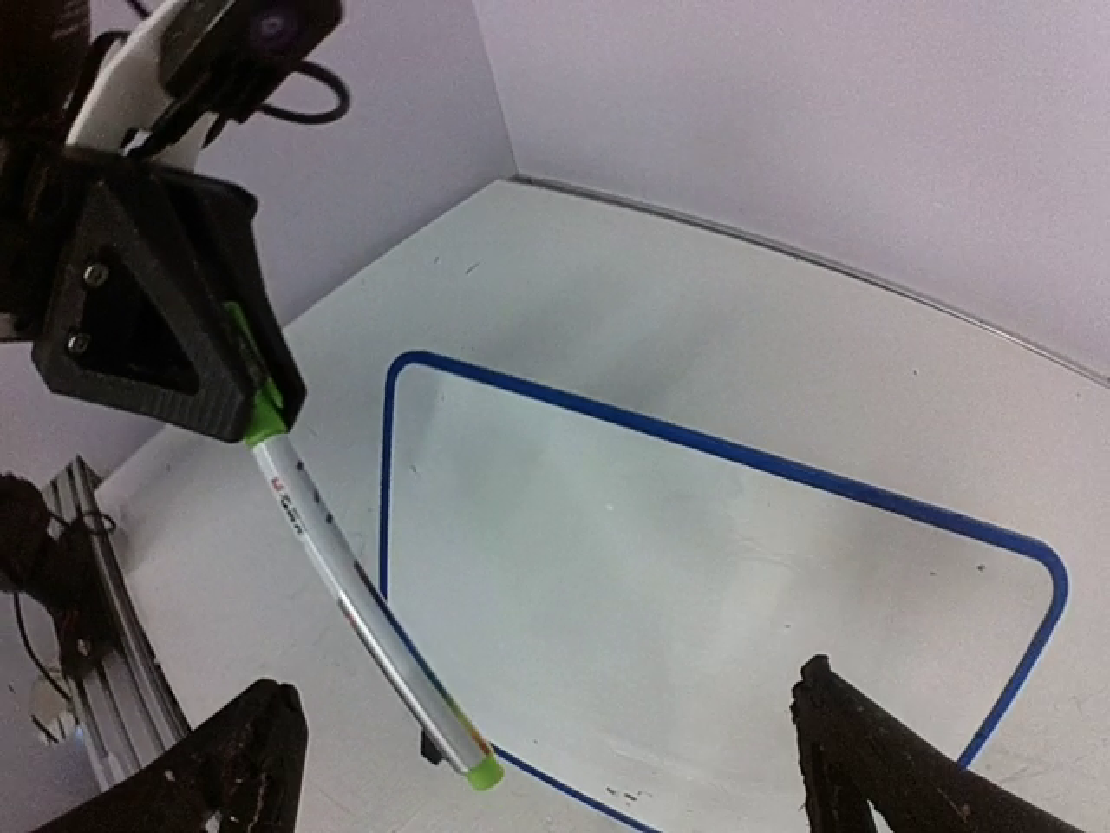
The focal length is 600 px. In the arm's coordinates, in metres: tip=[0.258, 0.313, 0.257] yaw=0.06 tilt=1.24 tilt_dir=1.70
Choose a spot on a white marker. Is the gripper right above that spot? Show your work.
White marker: pixel (356, 599)
Going straight down, the gripper lands at: (641, 832)
Offset right in the picture ≈ -0.046 m
Offset up in the picture ≈ 0.031 m
Picture right, in the arm's axes = (cos(yaw), sin(yaw)) = (cos(0.06), sin(0.06)) = (0.998, 0.060)
Picture up, in the arm's axes = (-sin(yaw), cos(yaw)) = (-0.060, 0.998)
Move = offset right × picture right + offset up × picture up = -0.046 × (0.998, 0.060) + 0.031 × (-0.060, 0.998) = (-0.048, 0.028) m
Goal = tip + move = (0.258, 0.313) + (-0.048, 0.028) = (0.210, 0.341) m
Length of the move = √((-0.048)² + 0.028²) = 0.056 m
Lined up (within 0.02 m)? 0.056 ≥ 0.02, so no
